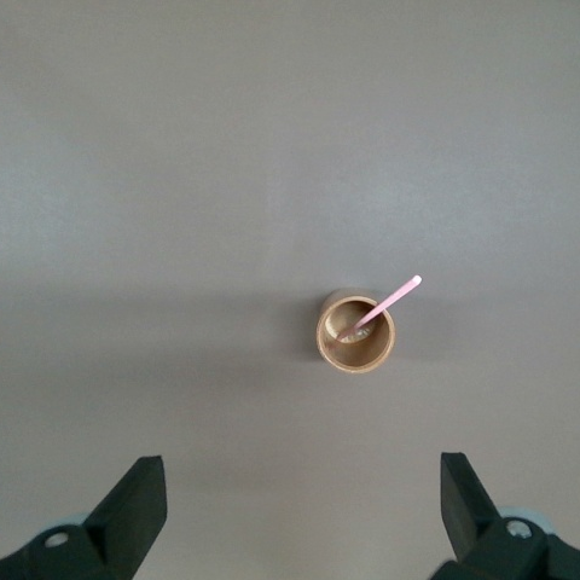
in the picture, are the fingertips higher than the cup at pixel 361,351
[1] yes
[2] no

[2]

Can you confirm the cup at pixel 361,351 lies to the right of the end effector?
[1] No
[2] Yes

[2]

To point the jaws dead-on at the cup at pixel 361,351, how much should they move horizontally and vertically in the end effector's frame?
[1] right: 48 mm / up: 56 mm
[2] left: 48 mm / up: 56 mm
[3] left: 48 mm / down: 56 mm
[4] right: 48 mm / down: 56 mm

[4]

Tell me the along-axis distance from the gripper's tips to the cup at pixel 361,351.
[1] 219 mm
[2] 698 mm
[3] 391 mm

[3]

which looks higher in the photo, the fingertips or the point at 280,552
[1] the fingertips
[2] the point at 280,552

[1]

